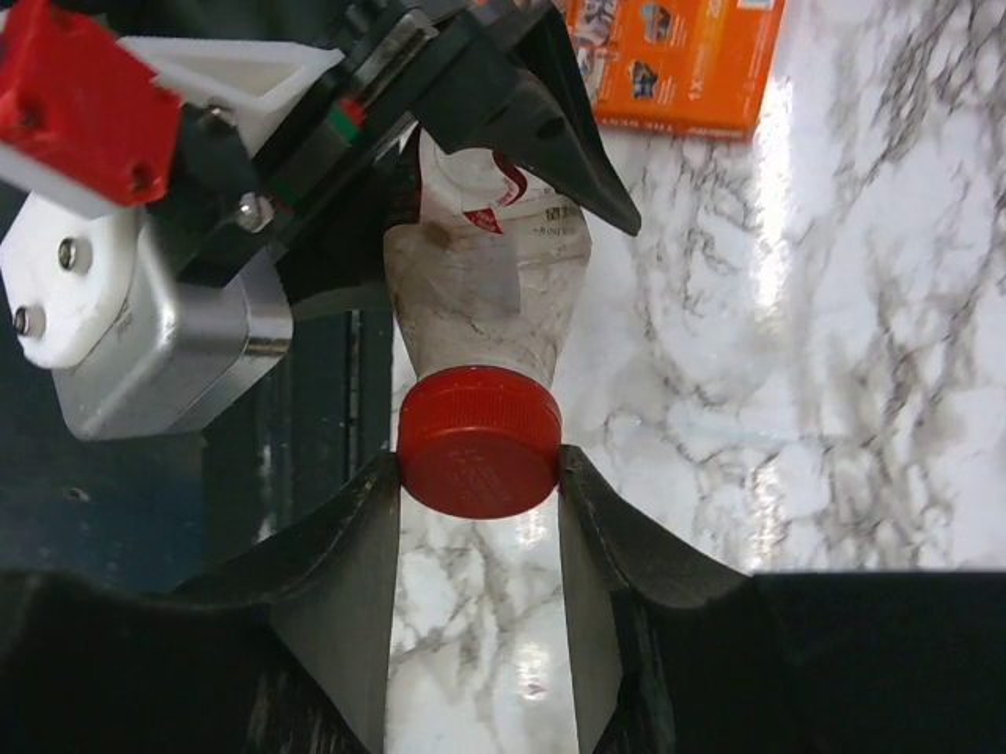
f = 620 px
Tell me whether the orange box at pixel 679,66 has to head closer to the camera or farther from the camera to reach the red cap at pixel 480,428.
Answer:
closer
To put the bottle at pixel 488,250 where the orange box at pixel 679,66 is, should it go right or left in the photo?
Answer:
right
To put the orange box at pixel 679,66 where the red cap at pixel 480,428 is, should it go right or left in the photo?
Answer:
left
